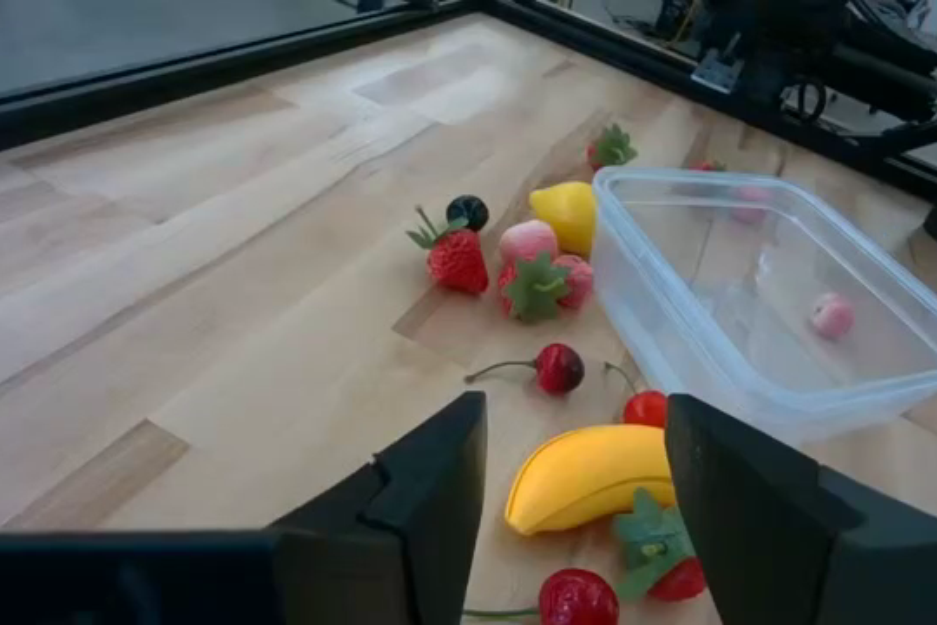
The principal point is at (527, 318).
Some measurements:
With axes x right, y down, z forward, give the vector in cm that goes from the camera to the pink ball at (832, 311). (17.6, -0.3, 32.3)
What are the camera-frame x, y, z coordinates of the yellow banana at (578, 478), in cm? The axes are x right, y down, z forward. (1.8, 5.8, 20.2)
